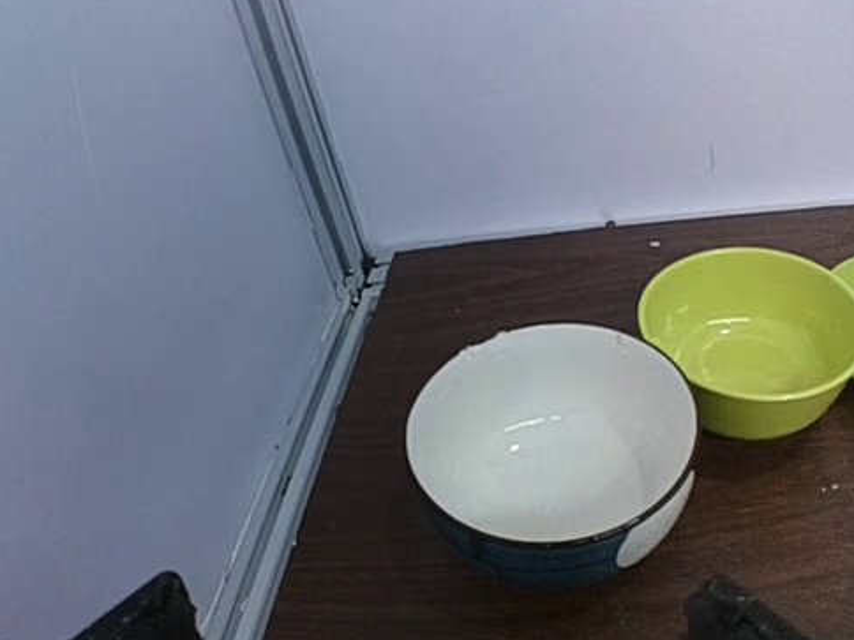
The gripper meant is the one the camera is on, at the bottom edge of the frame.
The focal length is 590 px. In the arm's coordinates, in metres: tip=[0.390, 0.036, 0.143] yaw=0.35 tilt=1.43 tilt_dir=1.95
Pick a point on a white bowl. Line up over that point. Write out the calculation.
White bowl: pixel (554, 432)
Spot straight below the gripper: below the image
Gap right in the image ≈ 0.029 m
Gap up in the image ≈ 0.138 m
Image right, in the arm's axes = (cos(yaw), sin(yaw)) = (cos(0.35), sin(0.35)) = (0.939, 0.343)
Image up, in the arm's axes = (-sin(yaw), cos(yaw)) = (-0.343, 0.939)
Move = gap right * image right + gap up * image up = 0.029 * (0.939, 0.343) + 0.138 * (-0.343, 0.939) = (-0.020, 0.140) m
New position = tip + move = (0.390, 0.036) + (-0.020, 0.140) = (0.370, 0.176) m
Distance to move = sqrt((-0.020)^2 + 0.140^2) = 0.141 m
Already lined up (within 0.02 m)? 0.141 >= 0.02, so no
